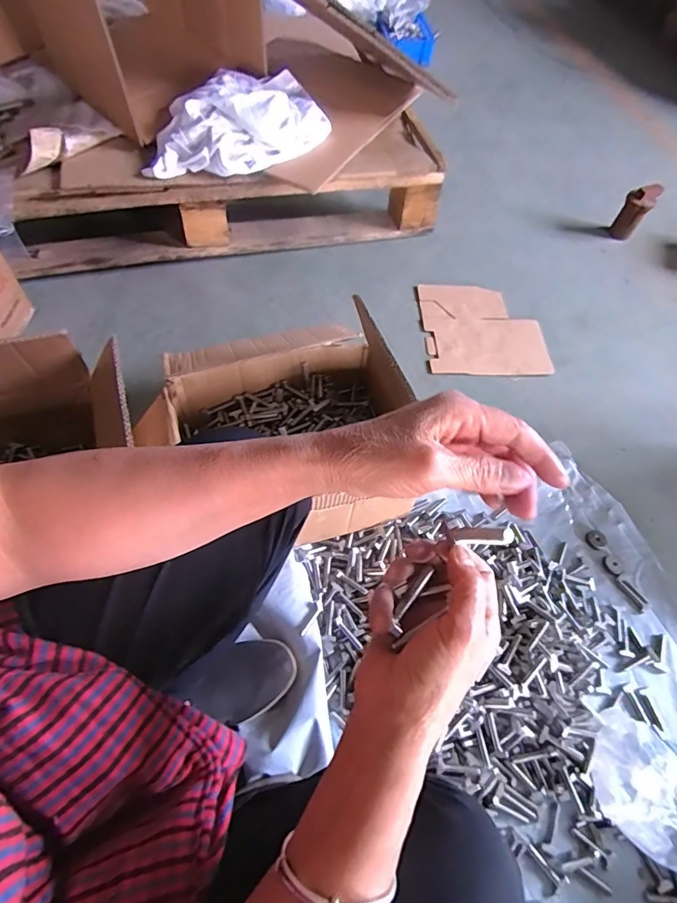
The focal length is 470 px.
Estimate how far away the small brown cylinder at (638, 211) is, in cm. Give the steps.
Edge pixels: (657, 183), (612, 239)
True size ≈ 18.1 cm
Size in pixels = √((657 - 612)² + (239 - 183)²) = 72 px
Distance = focal length · true size / size in pixels = 470 · 18.1 / 72 = 118.2 cm
